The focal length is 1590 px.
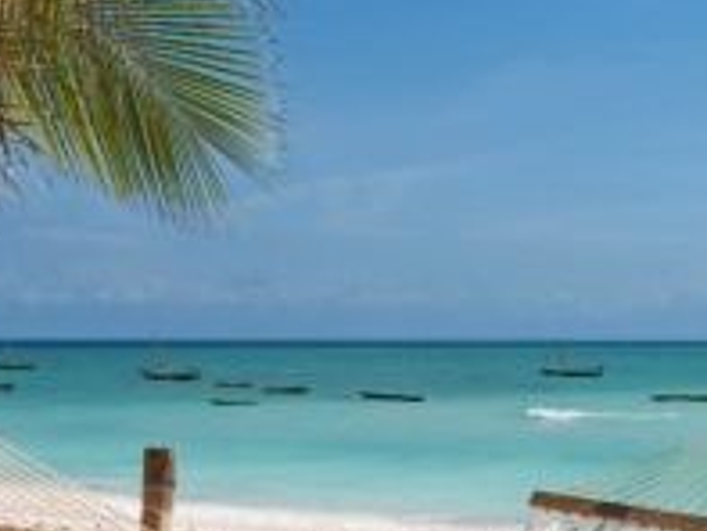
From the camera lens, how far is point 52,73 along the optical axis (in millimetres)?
3045

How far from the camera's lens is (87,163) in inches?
136

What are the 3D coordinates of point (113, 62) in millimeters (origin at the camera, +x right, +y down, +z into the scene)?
(-466, -393, 3148)

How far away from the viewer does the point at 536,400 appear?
35014mm

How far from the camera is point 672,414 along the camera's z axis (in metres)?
29.6

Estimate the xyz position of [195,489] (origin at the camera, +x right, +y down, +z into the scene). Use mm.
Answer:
(-1660, 2368, 16809)

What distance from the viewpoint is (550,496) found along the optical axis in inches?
135

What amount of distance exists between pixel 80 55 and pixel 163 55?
0.70ft

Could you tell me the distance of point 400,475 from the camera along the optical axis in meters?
18.4

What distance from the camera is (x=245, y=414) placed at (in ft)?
98.8

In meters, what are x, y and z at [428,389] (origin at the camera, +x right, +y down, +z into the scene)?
(1.86, 3.05, 39.11)

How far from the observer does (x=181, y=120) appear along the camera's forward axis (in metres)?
3.31

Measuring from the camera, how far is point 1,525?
2253mm
